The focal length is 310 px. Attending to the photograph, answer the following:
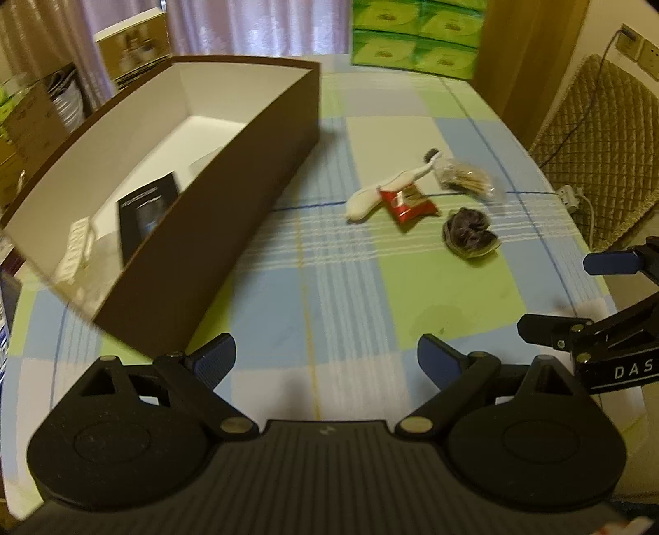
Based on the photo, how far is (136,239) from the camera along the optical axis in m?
0.255

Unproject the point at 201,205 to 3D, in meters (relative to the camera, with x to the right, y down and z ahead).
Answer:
(-0.095, -0.044, 0.210)

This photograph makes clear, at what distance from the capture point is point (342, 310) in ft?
0.899

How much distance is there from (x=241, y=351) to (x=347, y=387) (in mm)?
94

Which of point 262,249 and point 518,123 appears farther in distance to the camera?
point 518,123

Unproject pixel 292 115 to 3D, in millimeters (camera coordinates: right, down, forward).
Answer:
(-40, -157, 294)

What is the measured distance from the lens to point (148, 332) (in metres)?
0.191

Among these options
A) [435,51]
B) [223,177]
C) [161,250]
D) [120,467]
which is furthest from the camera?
[435,51]

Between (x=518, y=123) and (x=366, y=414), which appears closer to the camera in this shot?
(x=366, y=414)

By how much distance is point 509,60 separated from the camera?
60.9cm

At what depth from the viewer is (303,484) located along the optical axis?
0.148 ft

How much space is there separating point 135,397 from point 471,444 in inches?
3.20

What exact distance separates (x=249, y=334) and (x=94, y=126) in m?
0.327

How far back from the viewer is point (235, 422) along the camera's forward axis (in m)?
0.061

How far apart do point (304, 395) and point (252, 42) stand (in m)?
1.527

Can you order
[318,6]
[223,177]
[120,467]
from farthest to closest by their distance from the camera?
[318,6]
[223,177]
[120,467]

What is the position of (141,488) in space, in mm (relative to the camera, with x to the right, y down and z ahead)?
(-34, 41, 37)

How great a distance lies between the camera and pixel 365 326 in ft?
0.874

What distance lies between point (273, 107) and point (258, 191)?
0.083 metres

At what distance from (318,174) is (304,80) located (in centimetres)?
11.9

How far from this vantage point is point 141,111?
1.108ft

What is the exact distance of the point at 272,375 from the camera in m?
0.240
